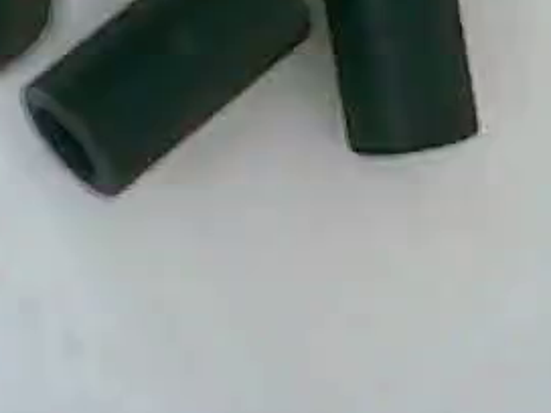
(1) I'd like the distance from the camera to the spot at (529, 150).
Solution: 24.9 centimeters
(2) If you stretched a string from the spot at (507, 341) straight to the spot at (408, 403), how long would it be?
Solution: 3.2 centimeters
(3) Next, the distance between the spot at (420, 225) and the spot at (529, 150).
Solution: 3.6 centimeters
